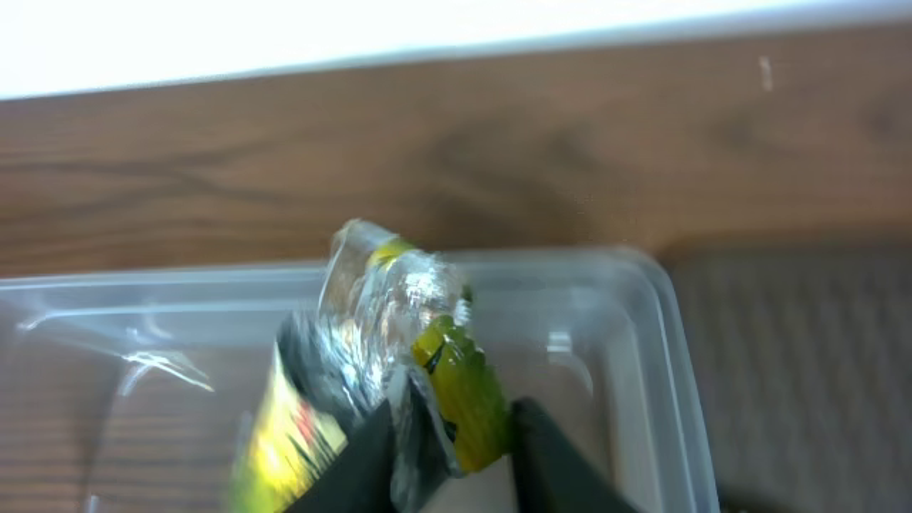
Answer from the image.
left or right the tub near (599,308) ... right
